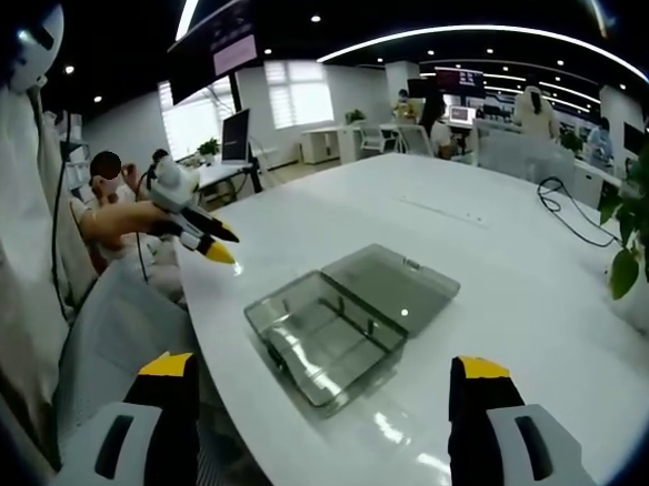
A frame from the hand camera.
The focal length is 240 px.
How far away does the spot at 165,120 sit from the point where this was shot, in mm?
3258 mm.

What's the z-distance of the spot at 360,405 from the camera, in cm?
19.0 cm.

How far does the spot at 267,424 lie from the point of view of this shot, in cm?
18.0 cm.

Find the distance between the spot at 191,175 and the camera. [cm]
32.0 cm.

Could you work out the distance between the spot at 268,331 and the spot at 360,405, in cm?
15.7 cm.

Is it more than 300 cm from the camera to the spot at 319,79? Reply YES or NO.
YES.

